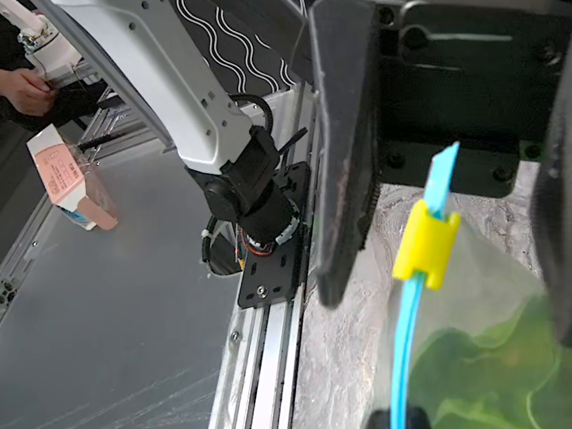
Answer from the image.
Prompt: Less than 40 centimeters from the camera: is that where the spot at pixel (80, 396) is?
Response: nope

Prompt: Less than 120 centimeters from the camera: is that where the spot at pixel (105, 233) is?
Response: yep

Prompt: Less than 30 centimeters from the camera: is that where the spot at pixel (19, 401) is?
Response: nope

